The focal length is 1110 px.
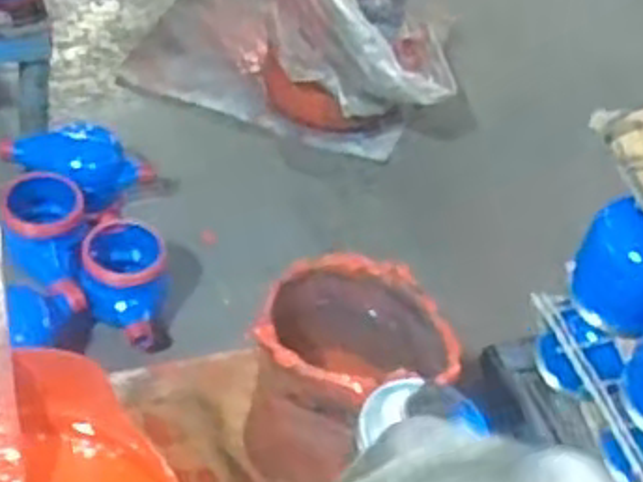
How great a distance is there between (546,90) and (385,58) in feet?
0.979

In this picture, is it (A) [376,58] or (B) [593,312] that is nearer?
(B) [593,312]

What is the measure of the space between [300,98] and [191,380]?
2.143ft

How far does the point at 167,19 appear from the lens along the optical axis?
1473 millimetres

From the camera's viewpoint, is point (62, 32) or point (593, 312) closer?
point (593, 312)

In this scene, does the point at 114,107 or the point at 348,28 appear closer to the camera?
the point at 348,28

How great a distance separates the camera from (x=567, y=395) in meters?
0.951

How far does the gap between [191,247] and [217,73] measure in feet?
0.983

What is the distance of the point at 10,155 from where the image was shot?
46.65 inches

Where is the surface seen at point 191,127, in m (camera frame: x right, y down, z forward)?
(-0.154, -0.134, 1.317)

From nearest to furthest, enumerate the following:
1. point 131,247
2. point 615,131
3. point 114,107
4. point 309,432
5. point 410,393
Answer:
point 410,393, point 309,432, point 615,131, point 131,247, point 114,107

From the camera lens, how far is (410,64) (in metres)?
1.273

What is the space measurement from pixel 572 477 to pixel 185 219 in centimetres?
88.9

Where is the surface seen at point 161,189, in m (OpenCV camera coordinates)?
(-0.173, -0.056, 1.194)

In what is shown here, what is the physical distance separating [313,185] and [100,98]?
0.281 meters

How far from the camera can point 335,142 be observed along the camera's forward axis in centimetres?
132.2

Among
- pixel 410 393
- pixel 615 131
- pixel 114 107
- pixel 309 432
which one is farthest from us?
pixel 114 107

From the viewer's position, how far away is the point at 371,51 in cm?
115.7

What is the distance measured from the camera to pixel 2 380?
54.0cm

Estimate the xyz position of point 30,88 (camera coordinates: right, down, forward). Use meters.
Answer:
(-0.319, -0.168, 1.208)

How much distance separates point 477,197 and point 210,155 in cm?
33.9

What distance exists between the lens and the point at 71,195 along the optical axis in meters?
1.091

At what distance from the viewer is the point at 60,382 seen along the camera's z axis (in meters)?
0.561
